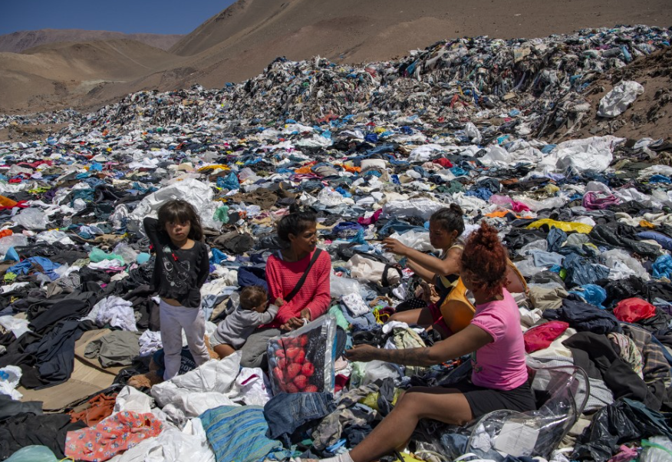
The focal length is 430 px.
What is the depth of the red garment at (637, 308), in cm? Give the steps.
Opposite edges: (615, 317), (653, 305)
Real span ≈ 30.3 cm
Span in the image = √((653 - 615)² + (317 - 305)²) = 40 px
Depth = focal length × real span / span in the image = 430 × 30.3 / 40 = 325.7 cm
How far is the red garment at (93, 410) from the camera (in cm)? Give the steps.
Opposite edges: (72, 422), (114, 396)
Real span ≈ 30.9 cm
Span in the image = √((114 - 72)² + (422 - 396)²) = 49 px
Depth = focal length × real span / span in the image = 430 × 30.9 / 49 = 271.2 cm
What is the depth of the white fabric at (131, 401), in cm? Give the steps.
Opposite edges: (115, 399), (152, 399)
Real span ≈ 22.7 cm
Span in the image = 152 - 115 = 37 px
Depth = focal length × real span / span in the image = 430 × 22.7 / 37 = 263.8 cm
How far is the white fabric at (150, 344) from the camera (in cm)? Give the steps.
Opposite edges: (148, 329), (148, 356)
Real span ≈ 20.9 cm
Span in the image = 356 - 329 = 27 px
Depth = focal length × real span / span in the image = 430 × 20.9 / 27 = 332.9 cm
